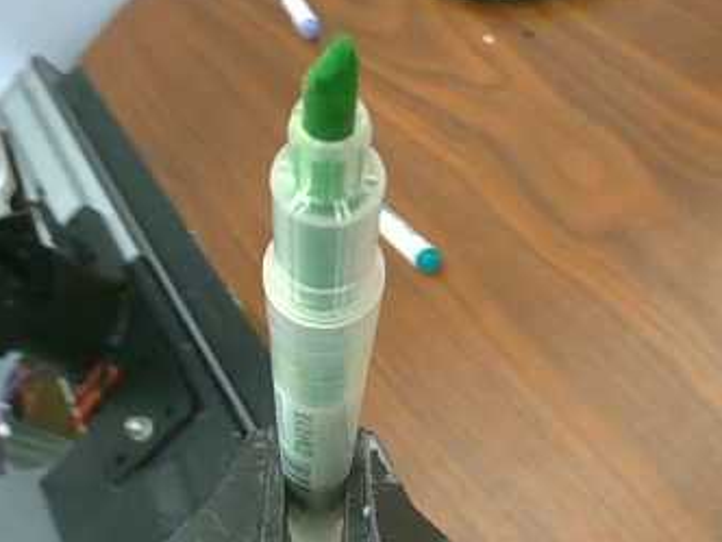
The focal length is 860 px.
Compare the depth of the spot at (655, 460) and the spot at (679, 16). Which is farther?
the spot at (679, 16)
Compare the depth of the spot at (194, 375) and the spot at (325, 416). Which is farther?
the spot at (194, 375)
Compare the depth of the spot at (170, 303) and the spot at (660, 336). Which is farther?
the spot at (170, 303)
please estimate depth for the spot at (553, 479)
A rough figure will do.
344 mm
